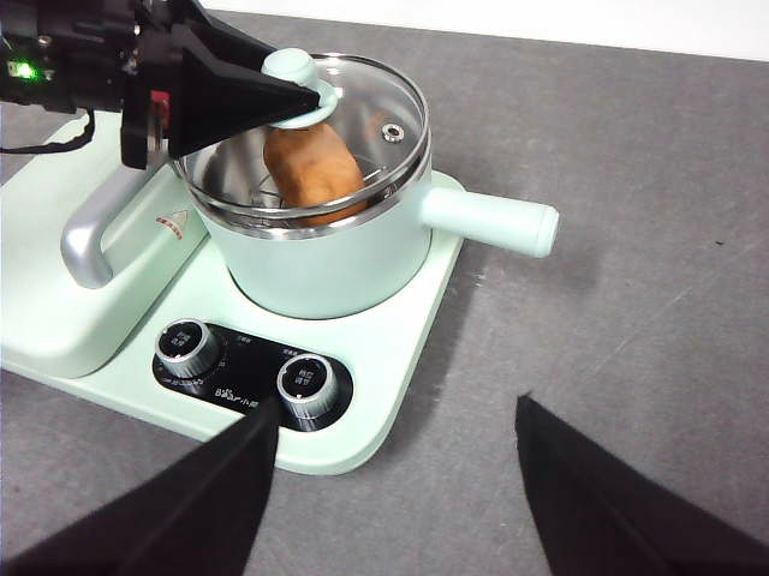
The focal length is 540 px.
| fingertips to the lid at [362, 108] | left by 0.9 inches; up by 2.0 inches; forward by 11.1 inches |
| the side handle at [493, 221] side-to-side offset from the fingertips | right by 2.3 inches |
| claw tip to the small steamer at [326, 257] distance | 8.0 inches |
| approach-axis distance from the gripper tips to the side handle at [493, 221] | 8.4 inches |
